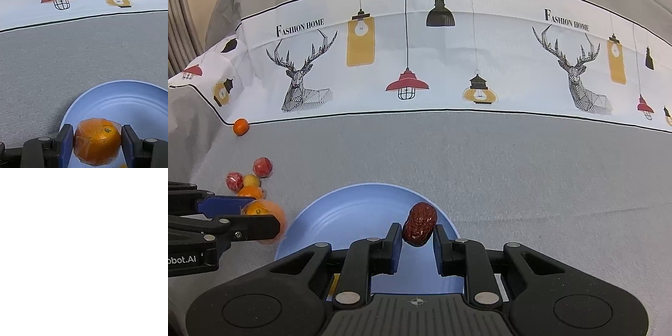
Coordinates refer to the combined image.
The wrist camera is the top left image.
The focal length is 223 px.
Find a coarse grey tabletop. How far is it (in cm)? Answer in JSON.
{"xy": [46, 56], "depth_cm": 34.0}
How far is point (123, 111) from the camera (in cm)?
29.4
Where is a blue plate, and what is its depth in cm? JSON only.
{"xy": [135, 97], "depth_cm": 30.8}
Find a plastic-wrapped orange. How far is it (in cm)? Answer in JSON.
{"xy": [98, 142], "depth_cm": 14.0}
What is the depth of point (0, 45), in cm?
33.3
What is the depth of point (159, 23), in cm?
47.4
